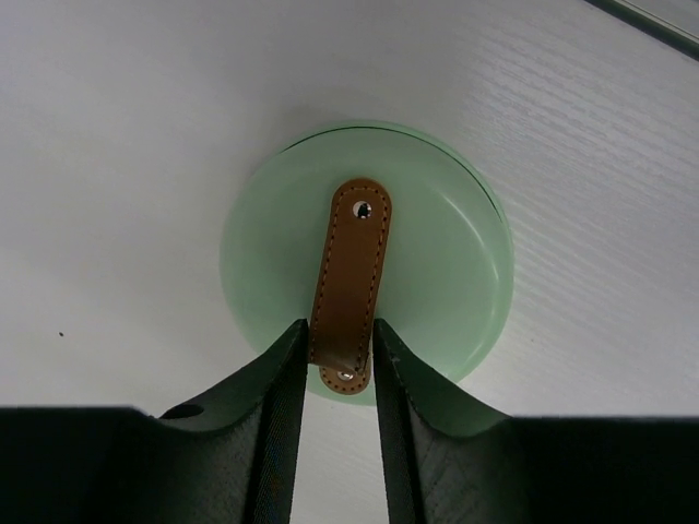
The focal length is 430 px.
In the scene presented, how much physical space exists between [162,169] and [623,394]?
0.675ft

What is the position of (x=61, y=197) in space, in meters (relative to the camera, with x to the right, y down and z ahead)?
(-0.124, -0.030, 0.182)

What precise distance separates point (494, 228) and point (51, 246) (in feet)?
0.627

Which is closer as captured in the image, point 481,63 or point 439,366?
point 481,63

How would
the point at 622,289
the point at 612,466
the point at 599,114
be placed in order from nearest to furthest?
the point at 612,466, the point at 599,114, the point at 622,289

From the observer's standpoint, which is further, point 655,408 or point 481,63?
point 655,408

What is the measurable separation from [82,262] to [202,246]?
6.3cm

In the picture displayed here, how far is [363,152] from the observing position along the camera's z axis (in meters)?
0.133

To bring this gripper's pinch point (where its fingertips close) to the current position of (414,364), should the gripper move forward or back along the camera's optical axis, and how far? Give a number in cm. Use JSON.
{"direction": "back", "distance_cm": 4.4}

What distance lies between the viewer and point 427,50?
0.136 m

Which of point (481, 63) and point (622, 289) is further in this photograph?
point (622, 289)

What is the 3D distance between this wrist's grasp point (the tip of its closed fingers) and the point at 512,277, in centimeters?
6.3

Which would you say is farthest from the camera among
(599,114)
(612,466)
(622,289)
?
(622,289)

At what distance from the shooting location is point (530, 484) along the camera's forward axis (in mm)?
33

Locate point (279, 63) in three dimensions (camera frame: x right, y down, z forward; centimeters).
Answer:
(-2.4, -6.9, 14.5)

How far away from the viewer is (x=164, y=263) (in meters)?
0.186

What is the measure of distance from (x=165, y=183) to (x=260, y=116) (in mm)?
50

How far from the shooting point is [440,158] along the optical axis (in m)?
0.134

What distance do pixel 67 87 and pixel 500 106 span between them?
0.525 ft

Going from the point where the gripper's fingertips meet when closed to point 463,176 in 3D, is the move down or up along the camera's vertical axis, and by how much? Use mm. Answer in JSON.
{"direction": "up", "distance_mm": 49}

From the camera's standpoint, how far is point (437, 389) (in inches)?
3.51

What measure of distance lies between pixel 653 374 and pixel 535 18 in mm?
138

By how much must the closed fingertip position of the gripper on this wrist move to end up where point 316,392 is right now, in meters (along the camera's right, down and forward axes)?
(-0.009, 0.029, 0.017)

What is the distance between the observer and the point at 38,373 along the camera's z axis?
0.230 metres

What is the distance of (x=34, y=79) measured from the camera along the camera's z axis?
0.535 ft

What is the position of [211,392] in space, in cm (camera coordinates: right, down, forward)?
(-2.8, 2.6, 8.6)

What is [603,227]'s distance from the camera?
147mm
